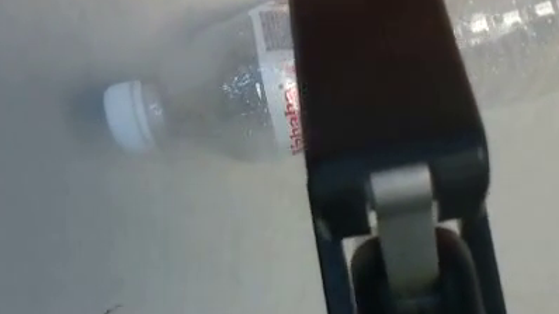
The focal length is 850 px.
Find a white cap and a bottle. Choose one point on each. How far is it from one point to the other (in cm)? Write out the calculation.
White cap: pixel (127, 98), depth ≈ 38.2 cm
Bottle: pixel (538, 28), depth ≈ 35.5 cm
Difference across the image ≈ 17.7 cm
Depth difference = 38.2 - 35.5 = 2.7 cm
Total distance = sqrt(difference across the image^2 + depth difference^2) = sqrt(17.7^2 + 2.7^2) = 17.9 cm
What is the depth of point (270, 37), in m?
0.367
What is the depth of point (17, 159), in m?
0.439
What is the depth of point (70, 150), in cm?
44.0
